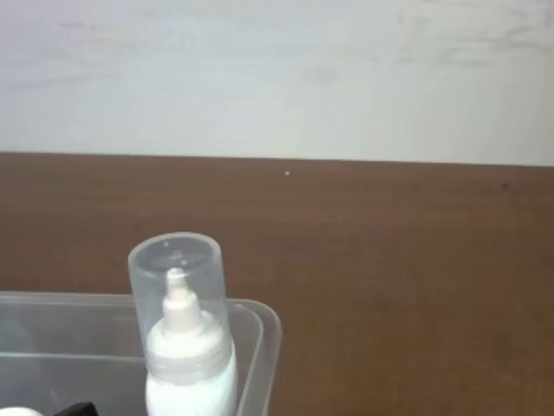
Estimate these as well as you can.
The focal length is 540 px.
Relative to the camera, the point at (x=309, y=341) sits at a depth of 0.36 meters.
How much farther the point at (x=410, y=18) is than the point at (x=81, y=277) from the camera: 0.09 meters.
In this image, the depth of the point at (x=339, y=336) is roughly 0.36 meters.
Along the optical axis, the point at (x=457, y=51) is offset behind the point at (x=265, y=415) by 0.35 meters.
